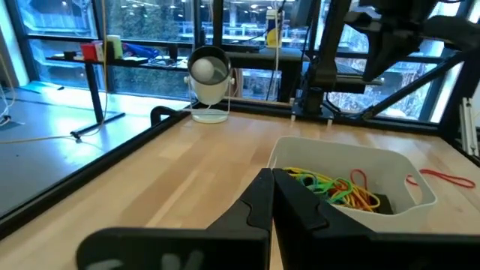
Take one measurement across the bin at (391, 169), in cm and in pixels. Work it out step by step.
True span ≈ 20.5 cm
Edges: (294, 136), (427, 216)
Apparent span = √((427 - 294)² + (216 - 136)²) = 155 px
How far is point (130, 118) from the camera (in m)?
3.46
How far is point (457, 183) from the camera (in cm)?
44.7
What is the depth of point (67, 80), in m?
3.98
